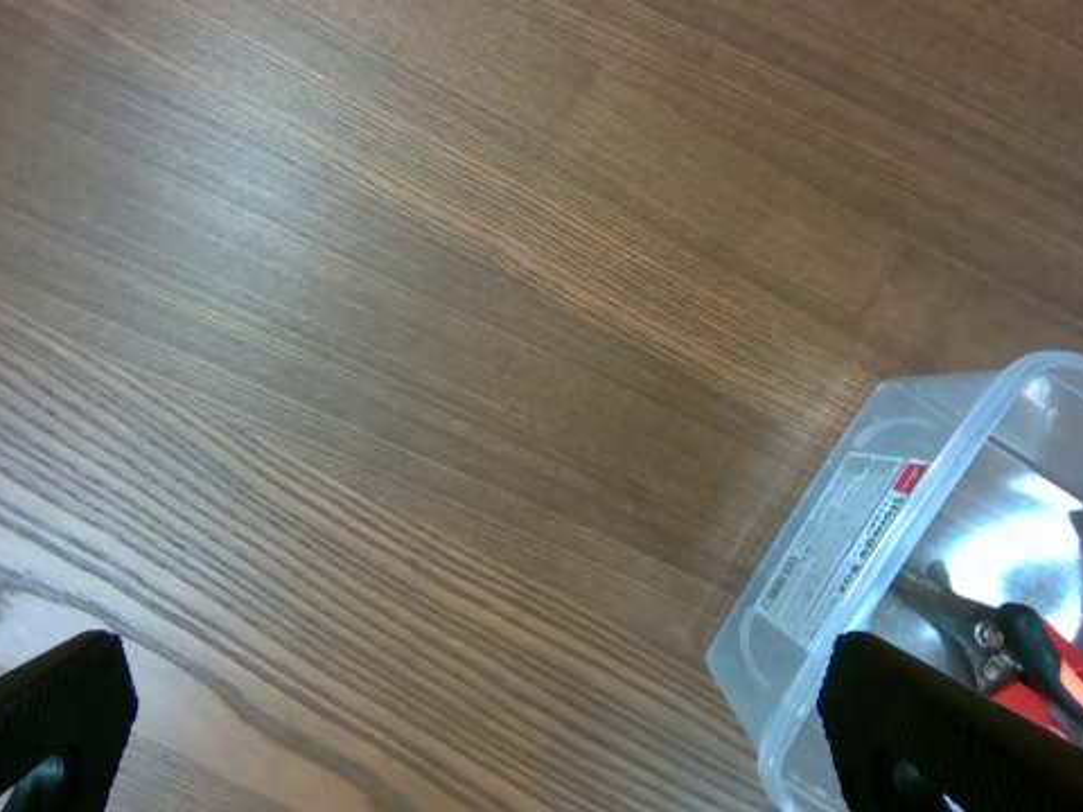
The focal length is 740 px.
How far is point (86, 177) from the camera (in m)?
0.328
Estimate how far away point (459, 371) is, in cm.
33.6
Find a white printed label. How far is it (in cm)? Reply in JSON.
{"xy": [872, 486], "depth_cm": 28.3}
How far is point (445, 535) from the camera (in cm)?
33.9
